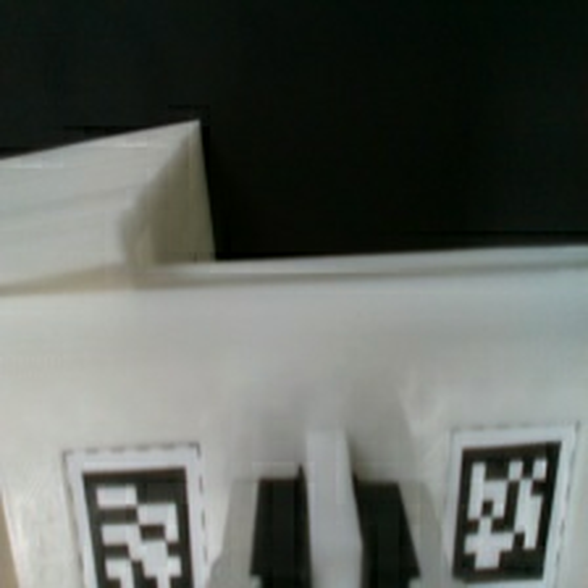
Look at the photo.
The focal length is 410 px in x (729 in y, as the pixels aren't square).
closer one? the spot at (245, 447) / the spot at (484, 206)
spot at (245, 447)
What's the z-distance of the spot at (64, 119) from the camera in centimetres? Digits only.
12.2
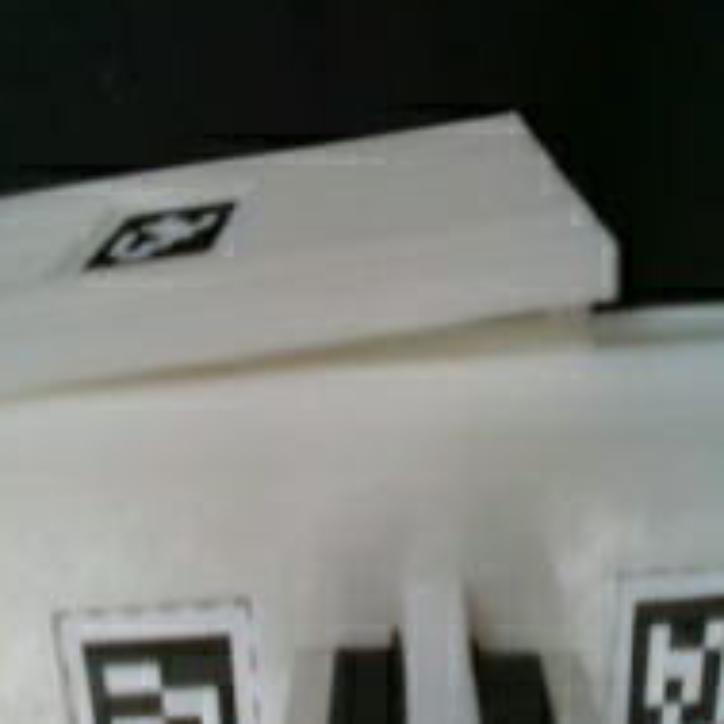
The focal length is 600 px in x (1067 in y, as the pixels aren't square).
What's the z-distance of the spot at (281, 101) from the camera in centimetres? Digits only.
12.3
